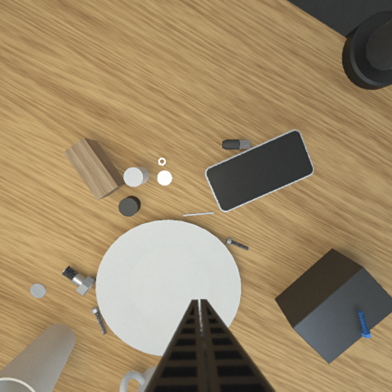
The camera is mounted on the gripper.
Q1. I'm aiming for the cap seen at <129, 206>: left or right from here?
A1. left

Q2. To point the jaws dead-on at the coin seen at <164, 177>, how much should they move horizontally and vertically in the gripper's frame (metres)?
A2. 0.039 to the left; 0.050 up

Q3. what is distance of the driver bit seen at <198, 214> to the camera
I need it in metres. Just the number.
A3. 0.351

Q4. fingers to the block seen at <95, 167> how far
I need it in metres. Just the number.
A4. 0.246

